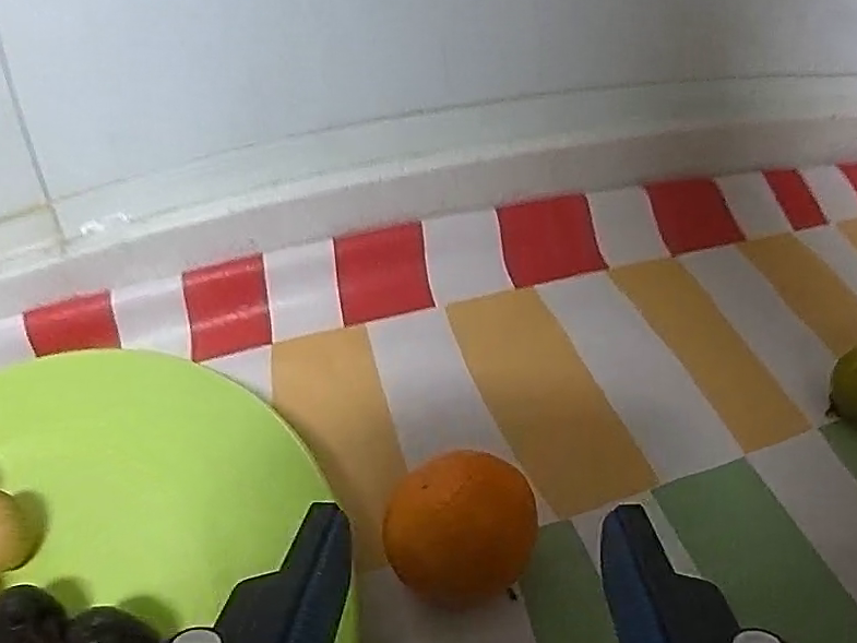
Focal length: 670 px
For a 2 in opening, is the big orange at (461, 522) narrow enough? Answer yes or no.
yes
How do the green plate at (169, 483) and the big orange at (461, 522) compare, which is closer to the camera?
the big orange
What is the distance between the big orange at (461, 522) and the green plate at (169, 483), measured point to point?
0.096 m
